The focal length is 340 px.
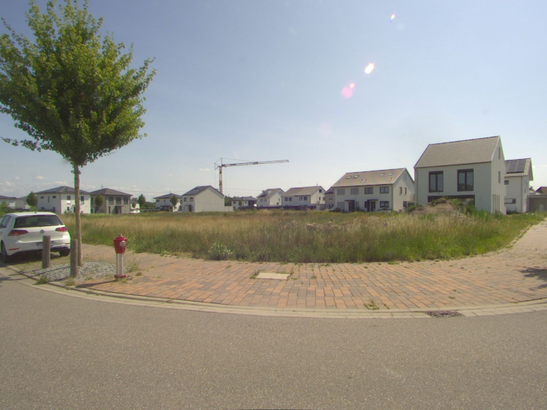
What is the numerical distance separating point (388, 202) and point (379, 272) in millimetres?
64362

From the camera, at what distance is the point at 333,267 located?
849cm

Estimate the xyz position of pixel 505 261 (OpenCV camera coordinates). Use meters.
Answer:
(6.34, 1.49, 9.18)

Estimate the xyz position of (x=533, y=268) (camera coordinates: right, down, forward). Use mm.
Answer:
(6434, 1519, 8297)

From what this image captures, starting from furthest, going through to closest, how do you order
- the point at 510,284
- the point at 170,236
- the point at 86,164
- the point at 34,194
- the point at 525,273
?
the point at 34,194, the point at 170,236, the point at 86,164, the point at 525,273, the point at 510,284

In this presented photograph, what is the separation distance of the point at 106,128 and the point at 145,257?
3948mm

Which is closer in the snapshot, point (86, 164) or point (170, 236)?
point (86, 164)

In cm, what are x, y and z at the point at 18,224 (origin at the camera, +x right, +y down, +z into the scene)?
(-763, 56, 1003)

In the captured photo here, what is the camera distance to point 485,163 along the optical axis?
36605 mm

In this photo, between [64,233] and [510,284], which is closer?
[510,284]

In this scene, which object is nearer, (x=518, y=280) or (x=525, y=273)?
(x=518, y=280)

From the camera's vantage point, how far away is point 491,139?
134 feet

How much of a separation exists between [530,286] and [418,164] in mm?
37896

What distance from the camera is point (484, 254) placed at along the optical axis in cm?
1033

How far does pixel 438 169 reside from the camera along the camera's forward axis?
130 ft

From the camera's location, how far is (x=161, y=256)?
419 inches

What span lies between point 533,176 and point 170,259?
239 feet

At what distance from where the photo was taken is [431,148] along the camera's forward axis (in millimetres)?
44728

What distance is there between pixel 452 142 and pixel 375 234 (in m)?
40.1

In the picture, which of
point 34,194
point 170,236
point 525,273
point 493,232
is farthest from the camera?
point 34,194

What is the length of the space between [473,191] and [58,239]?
1562 inches

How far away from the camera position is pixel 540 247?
12.2 meters

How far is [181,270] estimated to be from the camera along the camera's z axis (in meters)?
8.40
